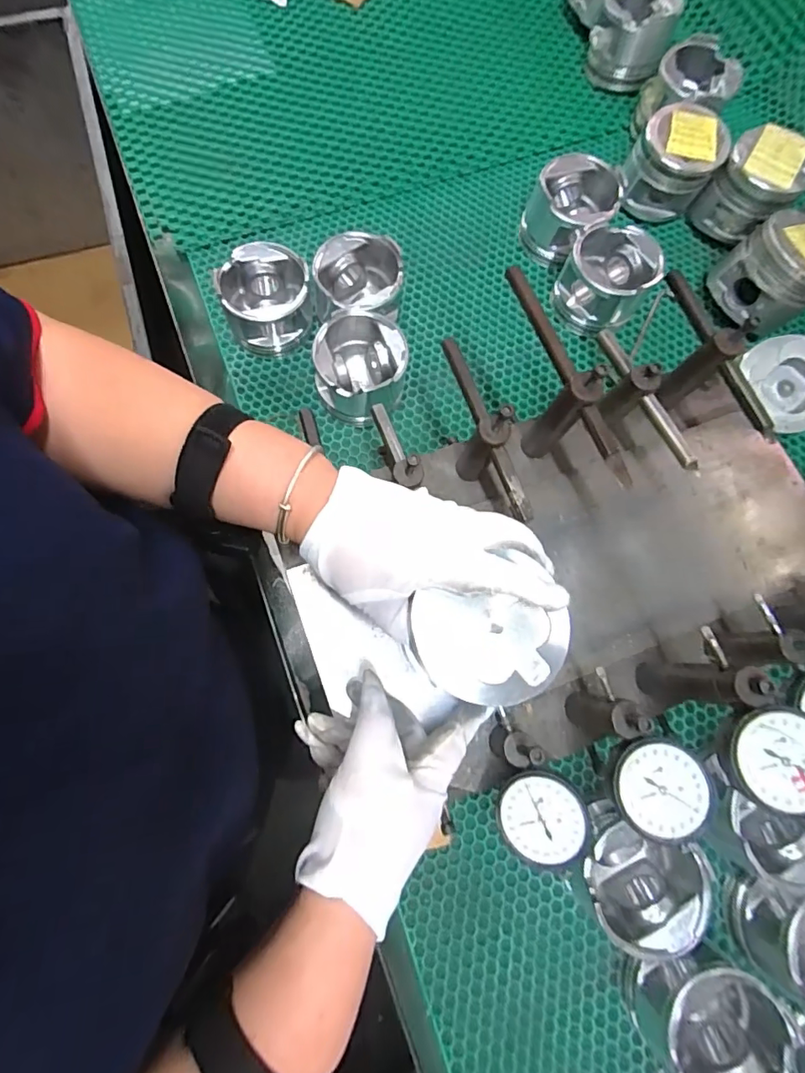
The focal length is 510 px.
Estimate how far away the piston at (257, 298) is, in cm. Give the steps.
Edges: (264, 242), (265, 356)
True size ≈ 12.4 cm
Size in the image = √((265 - 264)² + (356 - 242)²) = 114 px
Depth = focal length × true size / size in the image = 510 × 12.4 / 114 = 55.5 cm
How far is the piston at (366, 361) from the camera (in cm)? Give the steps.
Edges: (360, 311), (360, 425)
True size ≈ 12.0 cm
Size in the image = 425 - 311 = 114 px
Depth = focal length × true size / size in the image = 510 × 12.0 / 114 = 53.7 cm
